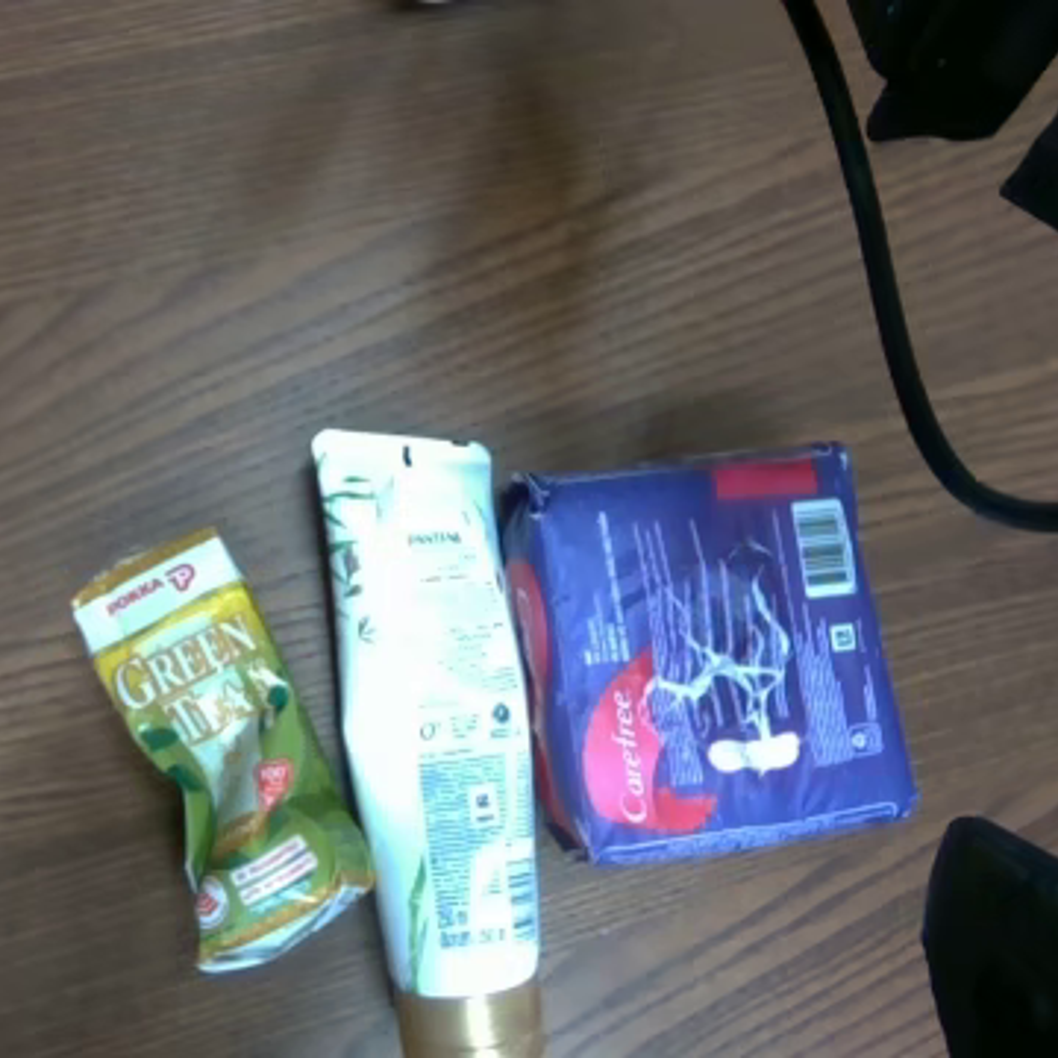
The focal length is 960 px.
Q: width of the purple pack located at column 721, row 747? [cm] Digits only.
A: 11.7
Q: Estimate how far from the lens the barcode located at column 827, row 553 is. [cm] Digits only.
A: 31.9
Q: Measure the straight-line distance from the green packet located at column 186, row 659 to the white tube located at column 433, row 724. [cm] Digits only.
A: 8.3
